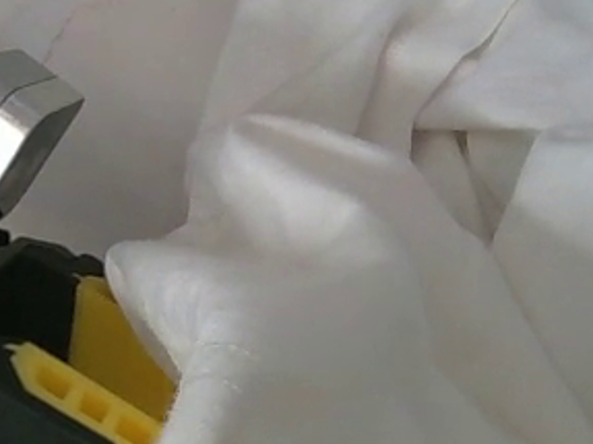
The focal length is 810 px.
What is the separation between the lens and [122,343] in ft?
0.79

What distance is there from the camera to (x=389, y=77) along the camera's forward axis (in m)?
0.26

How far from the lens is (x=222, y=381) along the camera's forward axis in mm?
93

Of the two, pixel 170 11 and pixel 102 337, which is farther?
pixel 170 11

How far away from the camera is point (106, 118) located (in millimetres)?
378

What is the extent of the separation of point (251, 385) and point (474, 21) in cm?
20.1

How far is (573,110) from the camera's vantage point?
219 mm

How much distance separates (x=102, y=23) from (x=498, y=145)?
245 millimetres

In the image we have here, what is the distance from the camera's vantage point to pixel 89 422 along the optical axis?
181 mm

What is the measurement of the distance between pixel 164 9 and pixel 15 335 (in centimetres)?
20.3

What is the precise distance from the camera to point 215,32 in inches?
14.29

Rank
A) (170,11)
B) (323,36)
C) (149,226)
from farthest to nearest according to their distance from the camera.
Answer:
(170,11)
(149,226)
(323,36)

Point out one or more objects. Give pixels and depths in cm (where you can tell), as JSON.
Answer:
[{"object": "hem", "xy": [228, 411], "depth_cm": 8.9}, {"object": "cloth", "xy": [529, 217]}]

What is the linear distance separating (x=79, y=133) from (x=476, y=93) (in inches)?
8.31

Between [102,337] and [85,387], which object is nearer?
[85,387]

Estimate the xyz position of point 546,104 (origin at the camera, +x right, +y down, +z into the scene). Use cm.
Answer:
(6.5, -3.1, 22.5)

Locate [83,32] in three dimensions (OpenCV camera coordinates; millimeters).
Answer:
(-111, -99, 414)

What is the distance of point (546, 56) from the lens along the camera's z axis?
0.772ft
